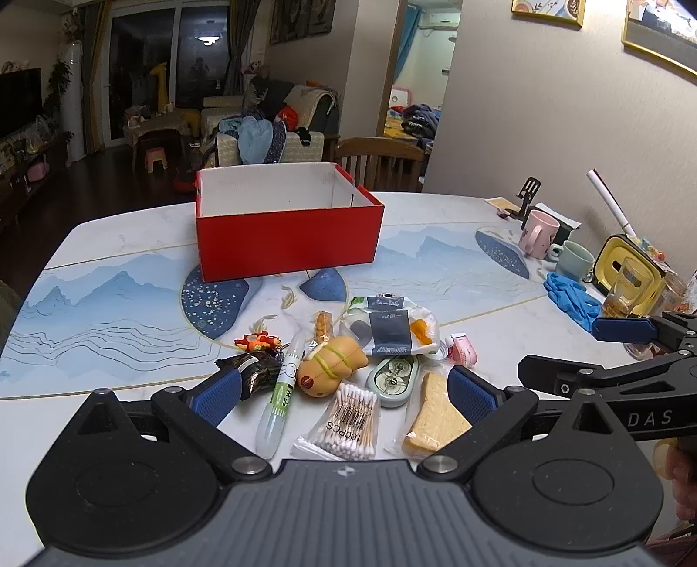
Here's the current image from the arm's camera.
distance the plastic bag at pixel (389, 327) to the wrapped yellow sponge at pixel (435, 412):
11.4 cm
nearest to cam (the yellow container at pixel (610, 256)|the tan plush toy at pixel (330, 364)):
the tan plush toy
nearer of the empty red box at pixel (285, 237) and the wrapped yellow sponge at pixel (435, 412):
the wrapped yellow sponge
distance camera to the white-green tube at pixel (281, 394):
30.0 cm
point (190, 33) vs the plastic bag at pixel (389, 327) farther:
point (190, 33)
